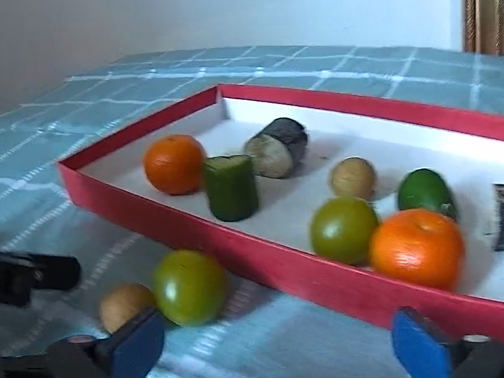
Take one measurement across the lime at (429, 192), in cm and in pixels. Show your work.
True size ≈ 3.1 cm
Edges: (398, 186), (453, 197)
Size in pixels = √((453 − 398)² + (197 − 186)²) = 56 px
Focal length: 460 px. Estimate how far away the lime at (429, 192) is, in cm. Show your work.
Depth = focal length × true size / size in pixels = 460 × 3.1 / 56 = 25.5 cm
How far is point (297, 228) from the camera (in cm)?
26.4
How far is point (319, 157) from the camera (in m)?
0.34
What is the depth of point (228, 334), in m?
0.20
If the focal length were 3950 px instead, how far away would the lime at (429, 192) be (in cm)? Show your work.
Depth = focal length × true size / size in pixels = 3950 × 3.1 / 56 = 218.7 cm
